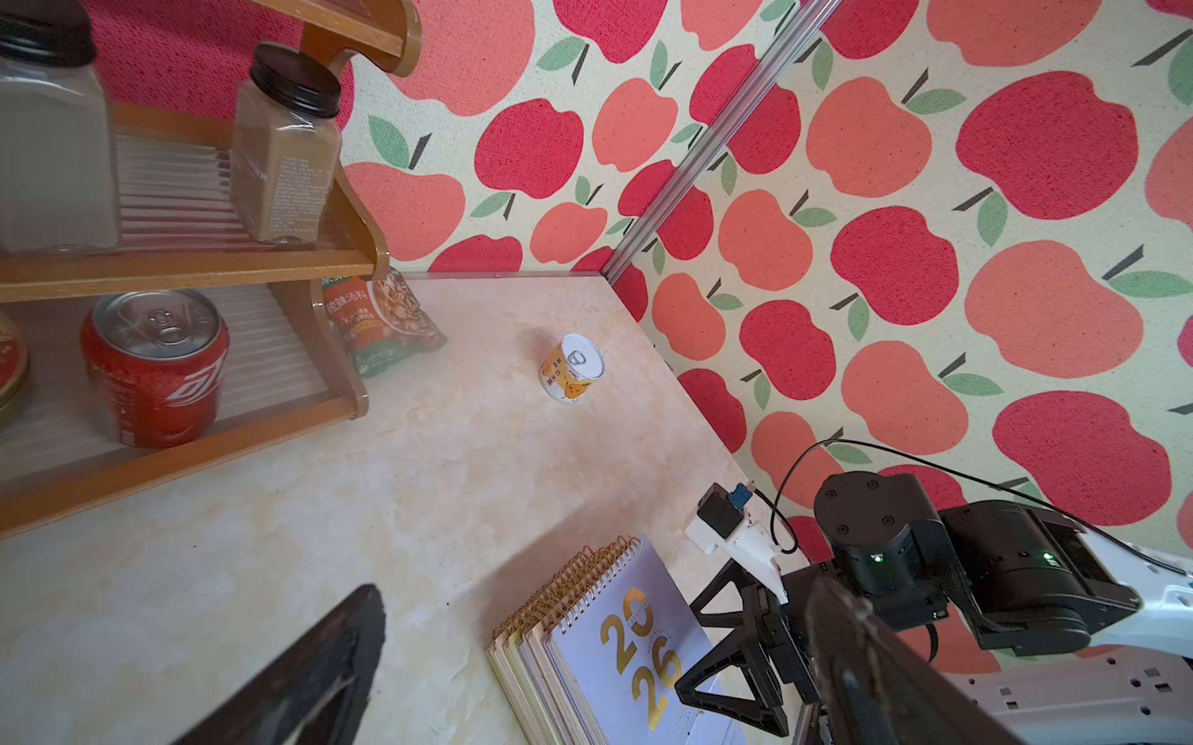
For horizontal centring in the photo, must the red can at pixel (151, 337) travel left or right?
Right

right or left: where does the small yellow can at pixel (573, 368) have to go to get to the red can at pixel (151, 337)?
Left

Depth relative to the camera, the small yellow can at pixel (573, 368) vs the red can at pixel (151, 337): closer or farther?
Farther

